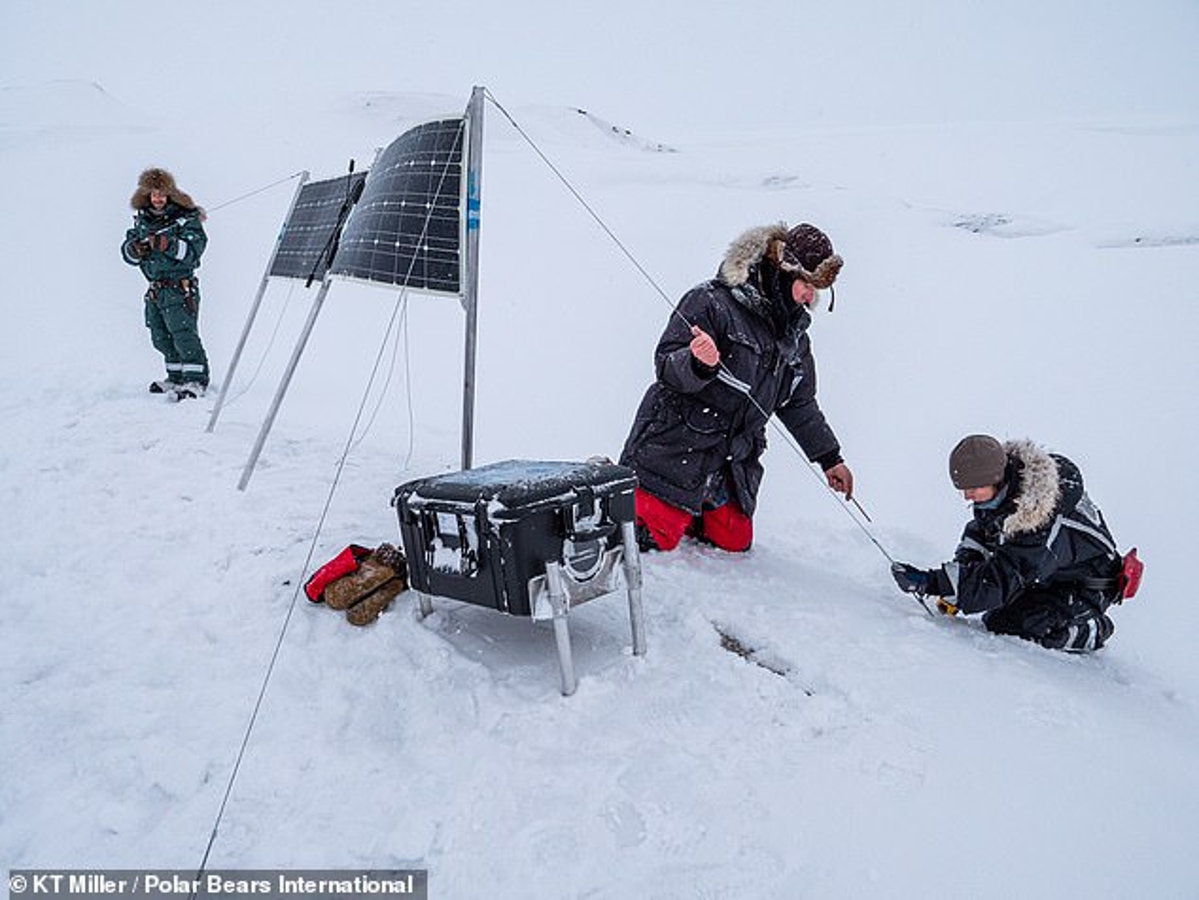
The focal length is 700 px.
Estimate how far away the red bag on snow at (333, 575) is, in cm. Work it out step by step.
Opposite edges: (307, 599), (365, 546)
True size ≈ 29.0 cm
Size in pixels = √((365 − 307)² + (599 − 546)²) = 79 px
Depth = focal length × true size / size in pixels = 700 × 29.0 / 79 = 257.0 cm
